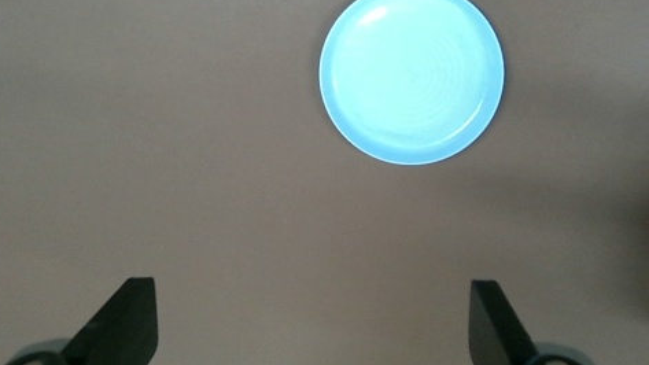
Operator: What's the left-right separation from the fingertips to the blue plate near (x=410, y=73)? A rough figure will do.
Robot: 0.08 m to the right, more or less.
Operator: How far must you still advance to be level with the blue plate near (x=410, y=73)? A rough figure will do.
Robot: Estimated 0.39 m.
